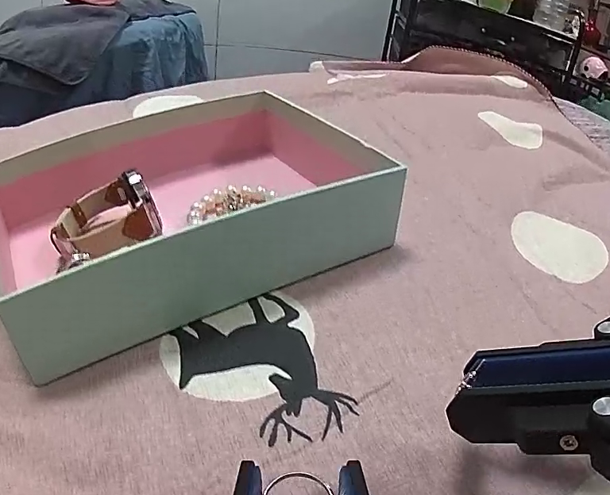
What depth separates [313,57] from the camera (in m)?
1.363

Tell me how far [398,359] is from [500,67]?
520mm

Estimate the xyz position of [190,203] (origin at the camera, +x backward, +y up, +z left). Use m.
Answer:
(-0.297, 0.029, 0.070)

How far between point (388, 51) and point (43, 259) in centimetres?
125.4

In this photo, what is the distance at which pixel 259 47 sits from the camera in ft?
4.452

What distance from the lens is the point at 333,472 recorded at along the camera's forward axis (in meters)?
0.149

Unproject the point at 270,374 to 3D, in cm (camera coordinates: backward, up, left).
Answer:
(-18.8, -5.0, 1.4)

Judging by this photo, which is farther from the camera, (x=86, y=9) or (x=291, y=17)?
(x=291, y=17)

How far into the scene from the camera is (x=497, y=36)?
2.734 ft

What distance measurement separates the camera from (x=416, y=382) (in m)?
0.184

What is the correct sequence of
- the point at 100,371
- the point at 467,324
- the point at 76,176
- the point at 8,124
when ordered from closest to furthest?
the point at 100,371 < the point at 467,324 < the point at 76,176 < the point at 8,124

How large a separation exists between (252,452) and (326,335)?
0.219 ft

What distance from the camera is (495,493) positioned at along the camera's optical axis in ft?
0.460

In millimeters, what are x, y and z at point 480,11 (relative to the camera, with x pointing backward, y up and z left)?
(-818, 468, -328)

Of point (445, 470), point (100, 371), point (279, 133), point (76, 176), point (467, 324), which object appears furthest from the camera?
point (279, 133)

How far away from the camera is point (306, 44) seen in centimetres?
134.3

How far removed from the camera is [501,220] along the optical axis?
289 millimetres

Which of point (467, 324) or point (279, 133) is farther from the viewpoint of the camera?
point (279, 133)

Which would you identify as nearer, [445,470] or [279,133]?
[445,470]

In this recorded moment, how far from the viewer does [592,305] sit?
0.736ft

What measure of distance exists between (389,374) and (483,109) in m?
0.360

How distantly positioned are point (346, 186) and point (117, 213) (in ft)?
0.496

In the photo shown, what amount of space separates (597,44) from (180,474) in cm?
499.9
